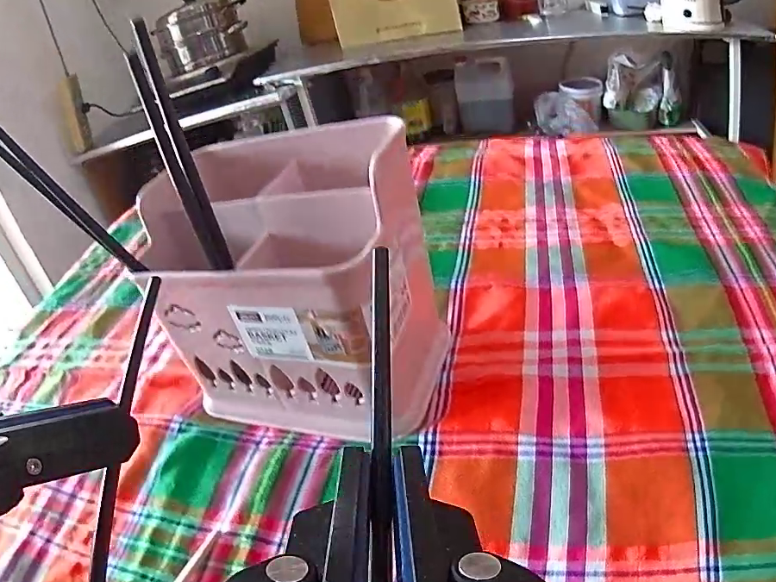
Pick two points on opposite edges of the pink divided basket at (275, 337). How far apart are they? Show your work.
Actual size ≈ 17.6 cm
Edge pixels: (265, 135), (324, 434)
Apparent size = √((324 - 265)² + (434 - 135)²) = 305 px
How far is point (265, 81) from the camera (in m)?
1.122
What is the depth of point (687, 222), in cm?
36.2
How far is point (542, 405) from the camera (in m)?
0.266
